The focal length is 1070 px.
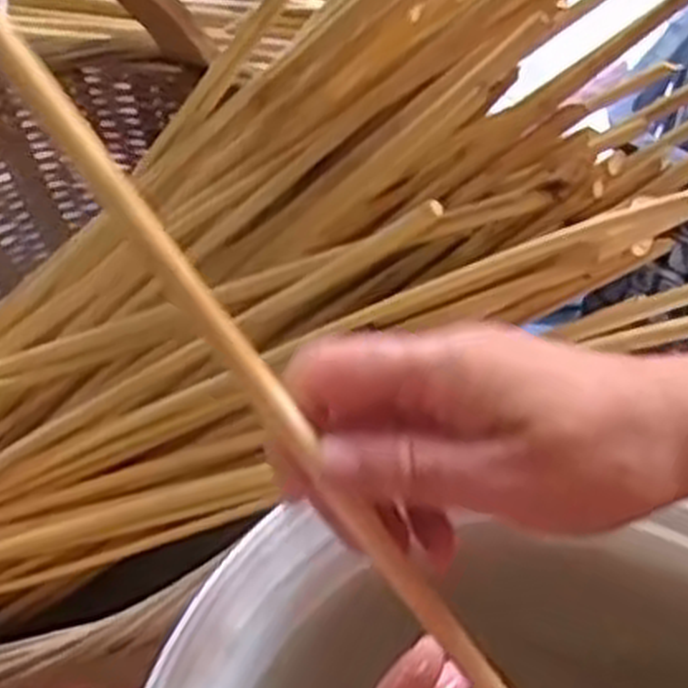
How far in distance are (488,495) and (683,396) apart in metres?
0.062

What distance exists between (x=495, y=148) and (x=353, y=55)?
89 millimetres

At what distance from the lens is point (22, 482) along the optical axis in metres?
0.663

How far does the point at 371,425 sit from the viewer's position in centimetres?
31.2

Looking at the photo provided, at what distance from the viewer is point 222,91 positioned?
0.691 meters

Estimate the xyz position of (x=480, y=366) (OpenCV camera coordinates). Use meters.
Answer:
(0.039, 0.006, 0.300)

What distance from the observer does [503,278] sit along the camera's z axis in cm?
46.3

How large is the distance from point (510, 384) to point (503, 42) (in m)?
0.236

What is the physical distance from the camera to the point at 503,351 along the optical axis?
0.310 metres

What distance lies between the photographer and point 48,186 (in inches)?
32.48

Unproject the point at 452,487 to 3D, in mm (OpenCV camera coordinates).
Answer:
(31, 40, 301)

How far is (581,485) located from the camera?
29.0cm

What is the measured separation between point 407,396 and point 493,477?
34 millimetres

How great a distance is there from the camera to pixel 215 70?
682mm

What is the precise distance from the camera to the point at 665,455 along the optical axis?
11.42 inches

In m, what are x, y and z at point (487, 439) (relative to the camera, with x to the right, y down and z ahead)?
(0.040, 0.026, 0.296)
